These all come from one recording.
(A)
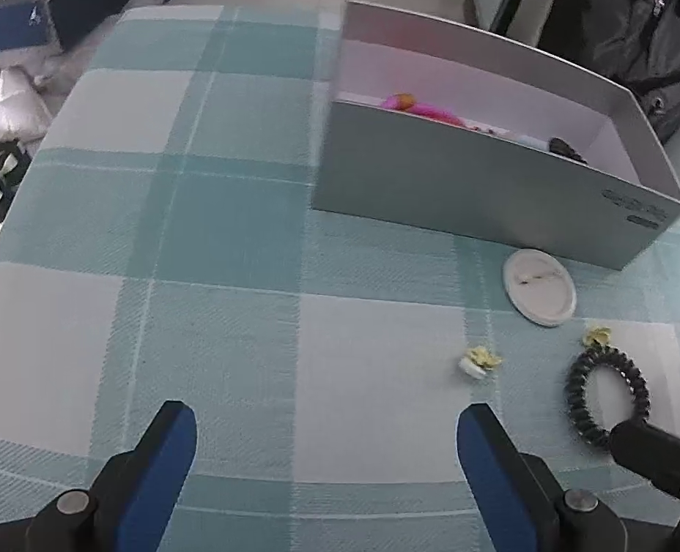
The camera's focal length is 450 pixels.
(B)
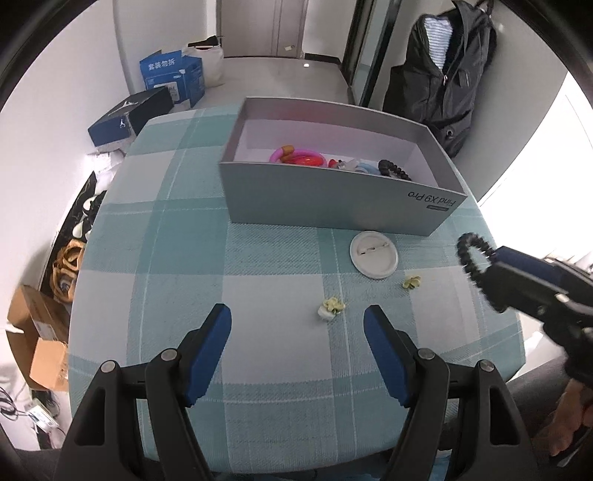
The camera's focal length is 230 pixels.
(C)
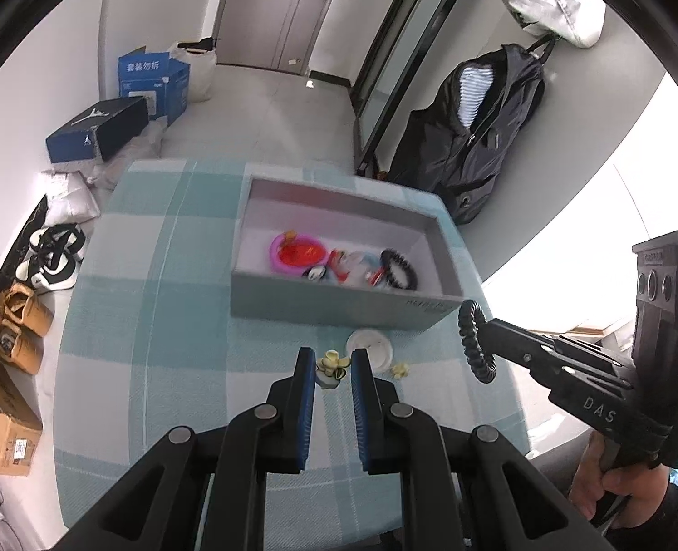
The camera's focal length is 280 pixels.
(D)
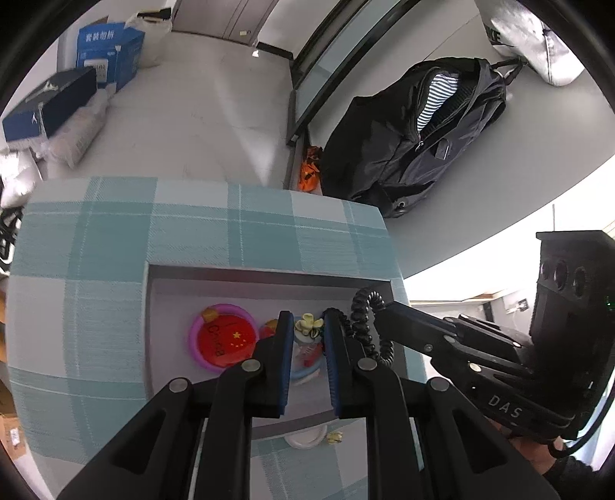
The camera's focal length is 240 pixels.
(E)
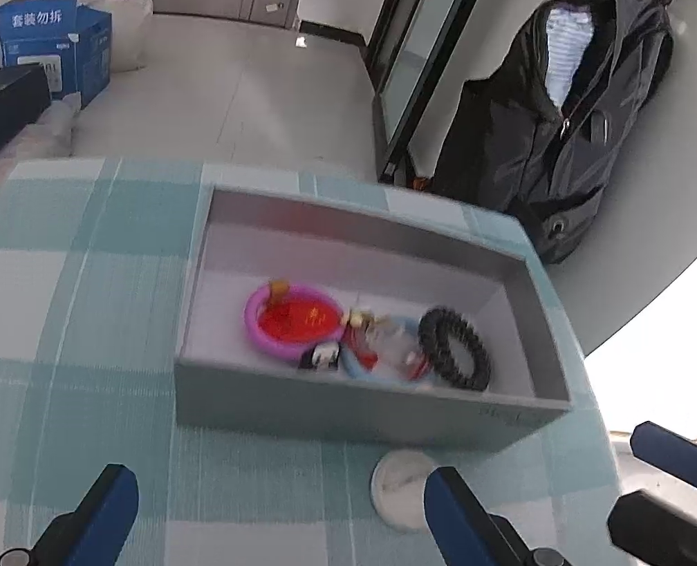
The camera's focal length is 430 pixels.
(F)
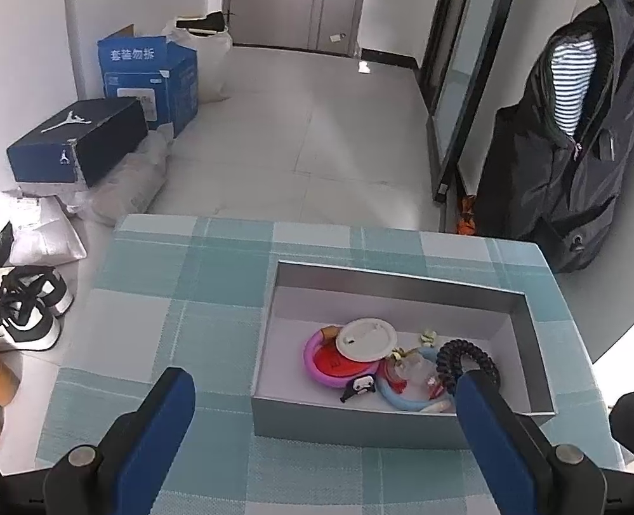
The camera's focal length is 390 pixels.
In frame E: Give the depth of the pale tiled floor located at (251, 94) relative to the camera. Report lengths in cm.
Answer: roughly 134.5 centimetres
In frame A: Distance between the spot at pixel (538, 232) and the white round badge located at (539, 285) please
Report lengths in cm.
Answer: roughly 2.6 centimetres
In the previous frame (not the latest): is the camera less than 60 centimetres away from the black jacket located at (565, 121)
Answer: yes
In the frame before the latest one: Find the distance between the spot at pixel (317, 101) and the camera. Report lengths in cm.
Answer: roughly 144.8 centimetres
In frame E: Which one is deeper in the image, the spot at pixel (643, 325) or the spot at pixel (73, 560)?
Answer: the spot at pixel (643, 325)
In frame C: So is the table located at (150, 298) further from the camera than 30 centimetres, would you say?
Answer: no
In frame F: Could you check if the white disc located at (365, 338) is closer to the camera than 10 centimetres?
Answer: no
